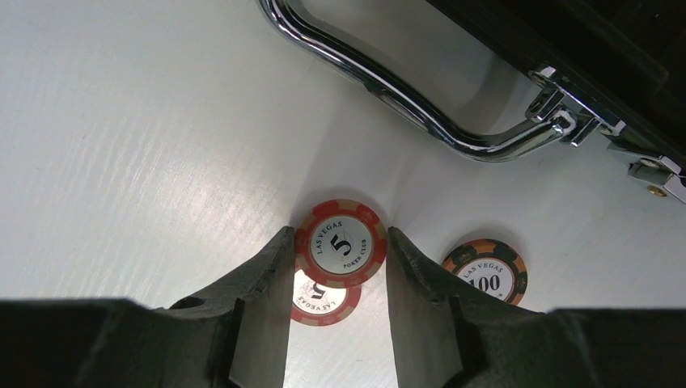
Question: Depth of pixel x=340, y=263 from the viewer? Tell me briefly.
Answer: Approximately 15.1 cm.

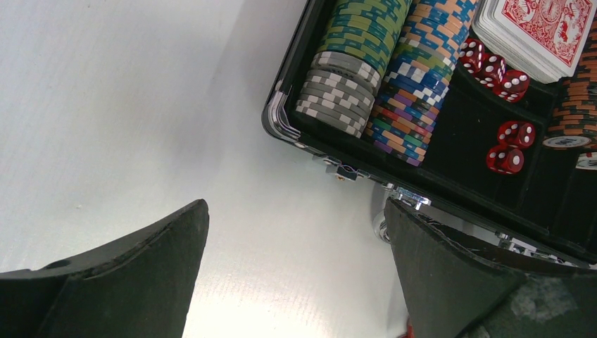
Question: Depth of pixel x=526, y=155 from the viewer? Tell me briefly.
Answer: Approximately 22.6 cm.

